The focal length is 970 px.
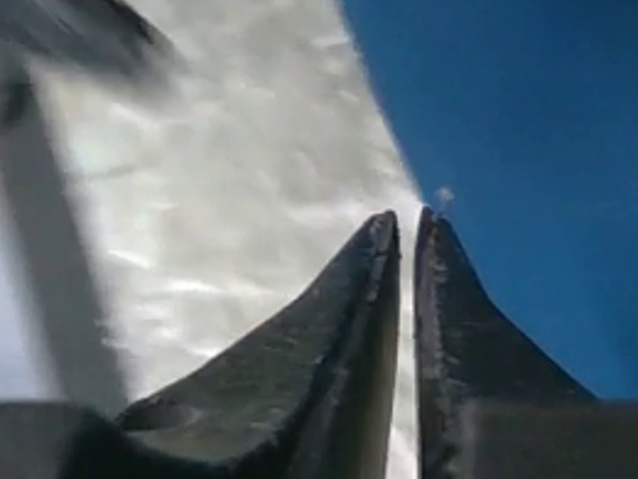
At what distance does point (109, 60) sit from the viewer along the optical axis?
0.138m

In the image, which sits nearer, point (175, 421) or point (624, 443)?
point (624, 443)

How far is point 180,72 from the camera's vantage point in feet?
1.310

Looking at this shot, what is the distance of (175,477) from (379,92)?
0.224 metres

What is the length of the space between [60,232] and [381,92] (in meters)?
0.345

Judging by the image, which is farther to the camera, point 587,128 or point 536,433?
point 587,128

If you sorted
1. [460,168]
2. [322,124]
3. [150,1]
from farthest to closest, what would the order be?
[150,1] > [322,124] > [460,168]

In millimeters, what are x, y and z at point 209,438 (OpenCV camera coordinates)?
(-7, 14, 70)

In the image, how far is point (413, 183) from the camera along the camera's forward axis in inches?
10.17

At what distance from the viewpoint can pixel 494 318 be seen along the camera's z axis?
0.102 metres

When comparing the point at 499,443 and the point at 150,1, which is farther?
the point at 150,1

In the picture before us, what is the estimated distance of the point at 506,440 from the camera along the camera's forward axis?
0.039 metres

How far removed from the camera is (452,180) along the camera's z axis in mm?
245

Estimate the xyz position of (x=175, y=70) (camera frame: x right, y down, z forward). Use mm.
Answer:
(-59, -70, 403)

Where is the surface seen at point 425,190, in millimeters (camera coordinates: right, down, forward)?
(28, -13, 255)

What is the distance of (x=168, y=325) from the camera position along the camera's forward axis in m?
0.458

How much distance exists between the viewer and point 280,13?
0.325 m

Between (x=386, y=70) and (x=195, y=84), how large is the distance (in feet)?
0.489

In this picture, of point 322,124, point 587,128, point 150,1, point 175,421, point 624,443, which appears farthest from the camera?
point 150,1

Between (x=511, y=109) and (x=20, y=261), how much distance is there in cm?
48.0

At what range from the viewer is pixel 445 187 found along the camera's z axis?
24.8 centimetres

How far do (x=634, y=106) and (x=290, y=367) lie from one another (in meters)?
0.129

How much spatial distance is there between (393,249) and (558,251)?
9.0 cm
